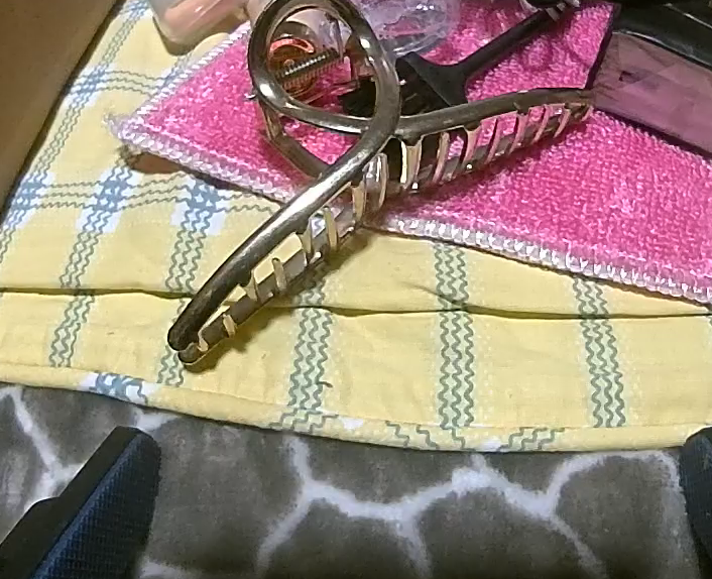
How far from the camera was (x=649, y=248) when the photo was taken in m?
0.124

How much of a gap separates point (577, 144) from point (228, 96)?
91 mm

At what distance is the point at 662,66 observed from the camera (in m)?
0.124

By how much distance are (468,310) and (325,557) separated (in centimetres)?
5.5

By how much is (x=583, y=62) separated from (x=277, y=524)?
0.140 meters

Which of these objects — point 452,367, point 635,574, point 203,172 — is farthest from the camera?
point 203,172

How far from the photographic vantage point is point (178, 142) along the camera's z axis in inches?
5.69

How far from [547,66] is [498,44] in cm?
1.5

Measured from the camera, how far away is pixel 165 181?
0.481 feet

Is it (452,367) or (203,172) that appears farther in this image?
(203,172)

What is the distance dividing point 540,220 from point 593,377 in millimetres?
38

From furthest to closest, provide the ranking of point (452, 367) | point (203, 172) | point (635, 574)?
point (203, 172) → point (452, 367) → point (635, 574)

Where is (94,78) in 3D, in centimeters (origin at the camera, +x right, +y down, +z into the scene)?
(-8.5, -6.6, 17.8)

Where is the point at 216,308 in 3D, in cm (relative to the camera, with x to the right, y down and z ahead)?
(-2.5, 0.4, 11.1)

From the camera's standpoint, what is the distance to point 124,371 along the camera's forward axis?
122 mm

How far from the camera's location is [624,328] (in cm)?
11.7

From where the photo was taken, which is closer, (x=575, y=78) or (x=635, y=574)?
(x=635, y=574)

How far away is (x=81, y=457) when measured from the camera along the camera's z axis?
0.114 m

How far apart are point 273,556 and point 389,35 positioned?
12.3 cm

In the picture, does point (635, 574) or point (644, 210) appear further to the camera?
point (644, 210)

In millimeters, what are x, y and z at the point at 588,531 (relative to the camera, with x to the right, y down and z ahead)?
(40, 43, 98)

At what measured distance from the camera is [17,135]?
151 millimetres

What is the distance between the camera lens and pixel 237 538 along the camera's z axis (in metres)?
0.104
